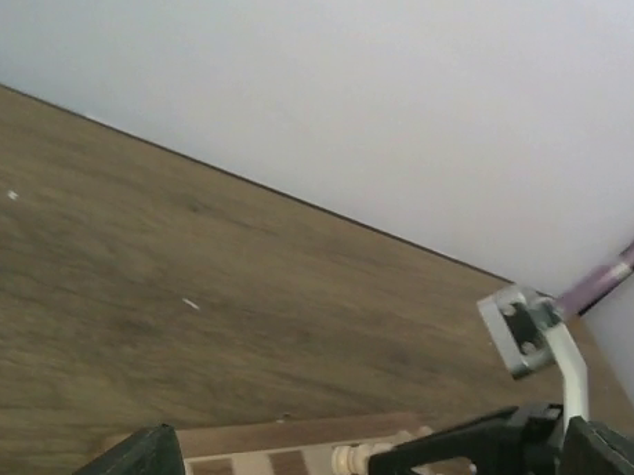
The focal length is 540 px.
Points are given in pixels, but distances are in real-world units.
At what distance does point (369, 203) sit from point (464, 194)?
15.1 cm

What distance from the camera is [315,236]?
710mm

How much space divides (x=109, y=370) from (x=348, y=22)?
1.498 feet

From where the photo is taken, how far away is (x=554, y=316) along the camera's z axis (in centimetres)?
23.1

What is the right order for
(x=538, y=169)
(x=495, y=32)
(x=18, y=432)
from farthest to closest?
(x=538, y=169), (x=495, y=32), (x=18, y=432)

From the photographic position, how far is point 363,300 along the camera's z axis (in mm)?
661

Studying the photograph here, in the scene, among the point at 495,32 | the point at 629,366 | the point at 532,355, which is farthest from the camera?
the point at 629,366

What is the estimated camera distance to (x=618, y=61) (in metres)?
0.707

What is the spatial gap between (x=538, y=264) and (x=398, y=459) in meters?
0.775

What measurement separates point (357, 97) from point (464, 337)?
0.348 meters

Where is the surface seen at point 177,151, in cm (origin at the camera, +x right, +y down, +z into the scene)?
(-17.8, -11.1, 72.4)

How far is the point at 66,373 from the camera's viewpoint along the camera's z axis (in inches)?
16.07

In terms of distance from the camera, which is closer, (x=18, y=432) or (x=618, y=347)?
(x=18, y=432)

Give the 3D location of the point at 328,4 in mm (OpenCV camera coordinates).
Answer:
(14, -263, 623)

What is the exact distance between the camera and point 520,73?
0.706m

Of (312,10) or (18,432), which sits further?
(312,10)

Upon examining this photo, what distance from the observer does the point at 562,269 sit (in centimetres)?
96.7

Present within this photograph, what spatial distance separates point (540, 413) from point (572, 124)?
0.634m

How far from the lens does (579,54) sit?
0.695 metres

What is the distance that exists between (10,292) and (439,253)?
643 mm

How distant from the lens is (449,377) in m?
0.632

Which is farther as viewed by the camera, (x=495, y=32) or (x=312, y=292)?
(x=495, y=32)

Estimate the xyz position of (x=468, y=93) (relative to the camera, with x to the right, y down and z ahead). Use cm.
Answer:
(20.4, -19.3, 71.5)
